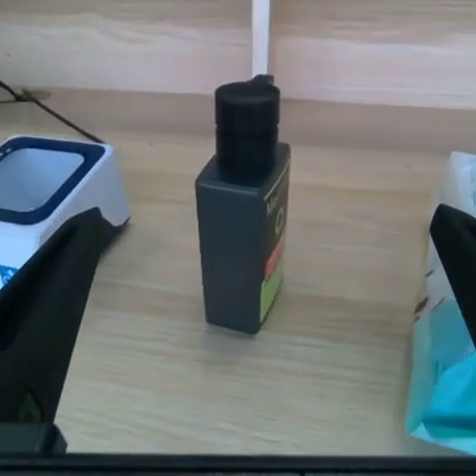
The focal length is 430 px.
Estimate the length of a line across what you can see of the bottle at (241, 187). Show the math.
Physical span ≈ 14.1 cm
Edge pixels: (234, 330), (248, 80)
Apparent span = √((248 - 234)² + (330 - 80)²) = 250 px
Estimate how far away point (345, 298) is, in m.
0.29
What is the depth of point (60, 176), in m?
0.30
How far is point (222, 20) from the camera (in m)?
0.53
